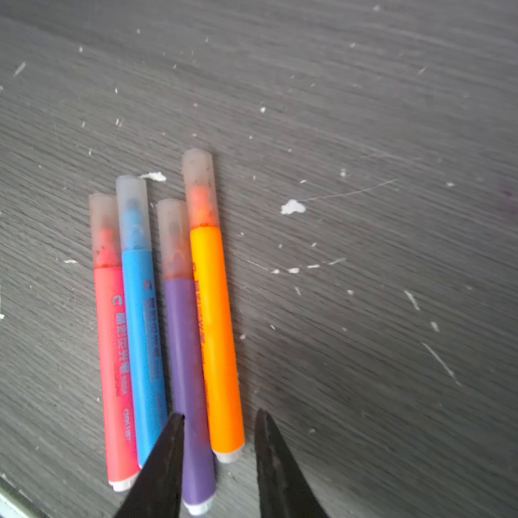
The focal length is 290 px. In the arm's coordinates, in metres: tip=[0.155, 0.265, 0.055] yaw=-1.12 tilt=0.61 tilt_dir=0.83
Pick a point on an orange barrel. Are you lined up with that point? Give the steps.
Orange barrel: pixel (215, 341)
Where the gripper would land if it went straight down: (241, 388)
Gap right in the image ≈ -0.011 m
Gap up in the image ≈ 0.020 m
Image right, in the arm's axes = (cos(yaw), sin(yaw)) = (cos(-1.12), sin(-1.12)) = (0.436, -0.900)
Image up, in the arm's axes = (-sin(yaw), cos(yaw)) = (0.900, 0.436)
Move = gap right · image right + gap up · image up = -0.011 · (0.436, -0.900) + 0.020 · (0.900, 0.436) = (0.013, 0.019) m
Target = tip + move = (0.155, 0.265) + (0.013, 0.019) = (0.168, 0.284) m
Length of the move = √(0.013² + 0.019²) = 0.023 m
Lined up (within 0.02 m)? 0.023 ≥ 0.02, so no
